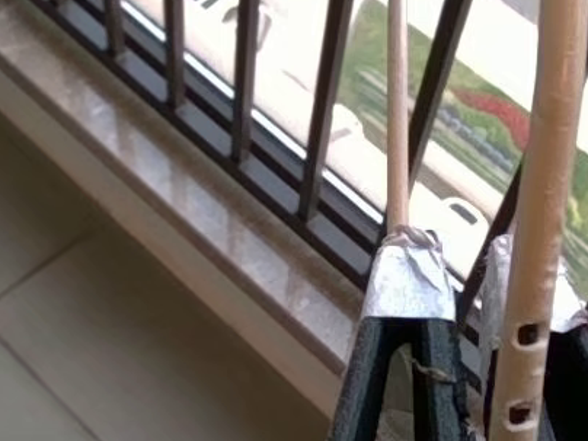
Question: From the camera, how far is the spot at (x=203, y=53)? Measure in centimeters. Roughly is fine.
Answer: 125 centimeters, roughly.

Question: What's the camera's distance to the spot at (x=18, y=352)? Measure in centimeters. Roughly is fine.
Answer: Its depth is about 147 centimeters.

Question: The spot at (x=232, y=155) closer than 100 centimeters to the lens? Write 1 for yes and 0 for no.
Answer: 0

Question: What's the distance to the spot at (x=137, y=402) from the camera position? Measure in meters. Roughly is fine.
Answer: Estimated at 1.43 meters.

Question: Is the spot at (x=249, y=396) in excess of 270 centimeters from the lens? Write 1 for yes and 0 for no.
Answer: 0

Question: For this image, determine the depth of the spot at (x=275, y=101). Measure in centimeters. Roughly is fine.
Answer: Somewhere near 120 centimeters.

